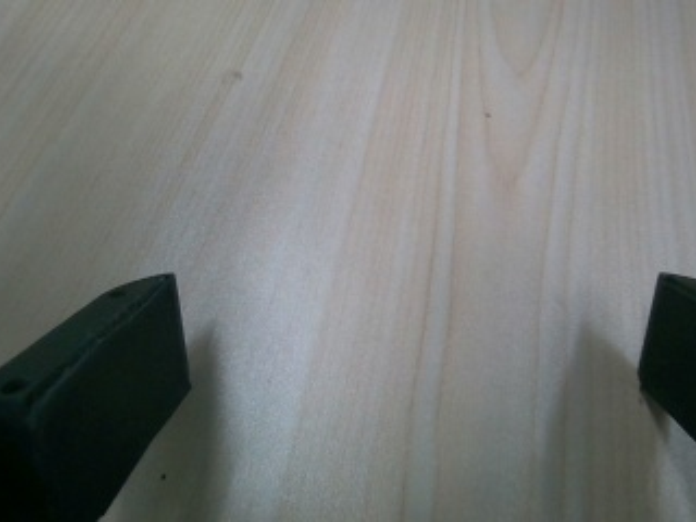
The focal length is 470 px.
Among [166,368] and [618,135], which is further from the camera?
[618,135]

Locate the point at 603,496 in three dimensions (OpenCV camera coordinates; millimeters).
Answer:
(48, 44, 86)

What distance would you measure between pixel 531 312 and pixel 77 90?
0.444 ft

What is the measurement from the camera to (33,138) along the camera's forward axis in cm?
12.8

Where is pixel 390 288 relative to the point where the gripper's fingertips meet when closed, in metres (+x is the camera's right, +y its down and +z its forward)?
(-0.004, -0.001, -0.007)

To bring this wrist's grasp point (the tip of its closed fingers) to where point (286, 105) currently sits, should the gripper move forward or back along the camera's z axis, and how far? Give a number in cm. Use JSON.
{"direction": "forward", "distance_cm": 1.8}

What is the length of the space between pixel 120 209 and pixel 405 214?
0.07 meters

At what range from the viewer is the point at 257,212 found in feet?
0.38

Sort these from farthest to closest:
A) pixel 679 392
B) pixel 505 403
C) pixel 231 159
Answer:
pixel 231 159, pixel 505 403, pixel 679 392

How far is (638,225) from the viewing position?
11.2cm

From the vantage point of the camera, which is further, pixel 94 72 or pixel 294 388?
pixel 94 72

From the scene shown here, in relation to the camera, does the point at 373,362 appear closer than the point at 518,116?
Yes

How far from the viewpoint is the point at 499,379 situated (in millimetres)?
96

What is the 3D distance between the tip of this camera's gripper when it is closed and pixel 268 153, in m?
0.05

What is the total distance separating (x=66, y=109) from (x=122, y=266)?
55mm

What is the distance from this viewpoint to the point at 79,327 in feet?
0.21

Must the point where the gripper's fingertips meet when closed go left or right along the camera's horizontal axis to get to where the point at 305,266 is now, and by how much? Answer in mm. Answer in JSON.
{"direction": "left", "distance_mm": 24}

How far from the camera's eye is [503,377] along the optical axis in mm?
96

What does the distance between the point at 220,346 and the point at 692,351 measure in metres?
0.09

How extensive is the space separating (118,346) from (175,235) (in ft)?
0.17

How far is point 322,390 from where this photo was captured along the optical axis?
9.6cm

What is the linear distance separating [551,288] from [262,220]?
0.226ft

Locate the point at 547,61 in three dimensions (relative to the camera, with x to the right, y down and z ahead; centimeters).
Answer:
(5.9, -5.9, 13.7)

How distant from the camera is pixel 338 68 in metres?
0.14

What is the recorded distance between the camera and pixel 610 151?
0.12 m

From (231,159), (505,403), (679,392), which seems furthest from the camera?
(231,159)

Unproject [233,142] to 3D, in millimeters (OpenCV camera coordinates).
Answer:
(-30, -31, 126)
